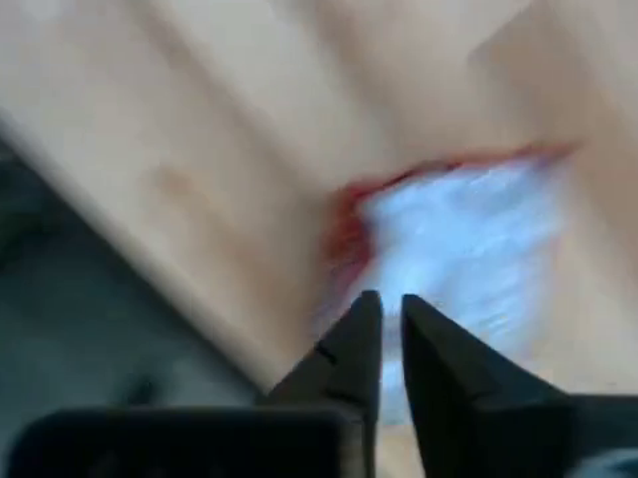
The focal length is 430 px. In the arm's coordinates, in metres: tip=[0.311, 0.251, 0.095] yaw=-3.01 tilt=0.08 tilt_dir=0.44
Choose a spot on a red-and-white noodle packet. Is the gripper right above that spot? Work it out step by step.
Red-and-white noodle packet: at (460, 252)
Spot straight below the gripper: (387, 208)
Gap right in the image ≈ 0.034 m
Gap up in the image ≈ -0.023 m
Image right, in the arm's axes = (cos(yaw), sin(yaw)) = (cos(-3.01), sin(-3.01)) = (-0.991, -0.131)
Image up, in the arm's axes = (-sin(yaw), cos(yaw)) = (0.131, -0.991)
Move = gap right × image right + gap up × image up = 0.034 × (-0.991, -0.131) + (-0.023) × (0.131, -0.991) = (-0.037, 0.018) m
Goal = tip + move = (0.311, 0.251) + (-0.037, 0.018) = (0.274, 0.269) m
Distance to move = √((-0.037)² + 0.018²) = 0.041 m
Lined up (within 0.02 m)? 0.041 ≥ 0.02, so no
